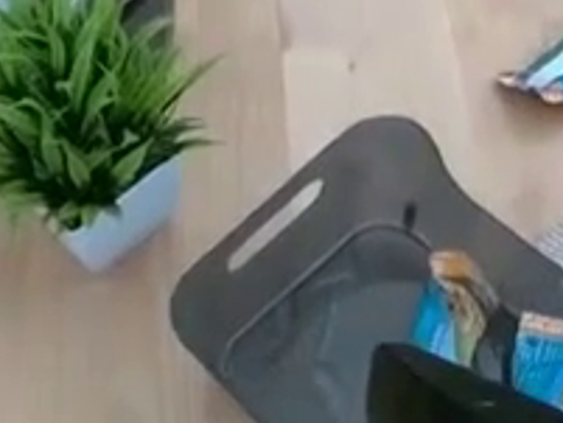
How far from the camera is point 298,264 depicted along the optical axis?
17.54 inches

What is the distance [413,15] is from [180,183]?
0.602 ft

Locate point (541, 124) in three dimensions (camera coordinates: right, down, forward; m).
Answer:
(0.129, -0.045, 0.511)

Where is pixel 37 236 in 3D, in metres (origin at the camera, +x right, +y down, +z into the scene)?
(-0.132, 0.014, 0.478)

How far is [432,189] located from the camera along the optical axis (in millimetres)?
430

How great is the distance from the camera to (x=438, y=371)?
0.333 feet

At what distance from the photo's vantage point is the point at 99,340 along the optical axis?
451 mm

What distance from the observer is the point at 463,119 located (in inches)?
20.21

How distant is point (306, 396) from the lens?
1.427 feet

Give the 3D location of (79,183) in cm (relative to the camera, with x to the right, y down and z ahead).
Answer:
(-8.6, -1.2, 37.8)

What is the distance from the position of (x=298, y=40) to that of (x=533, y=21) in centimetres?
12.7

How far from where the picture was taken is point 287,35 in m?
0.541

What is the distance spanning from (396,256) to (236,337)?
0.088 m

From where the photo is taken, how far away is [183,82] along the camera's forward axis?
0.393 meters

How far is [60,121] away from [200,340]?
4.32 inches

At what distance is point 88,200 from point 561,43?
277mm

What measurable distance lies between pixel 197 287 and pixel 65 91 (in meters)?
0.099

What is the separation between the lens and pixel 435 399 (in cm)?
9.5
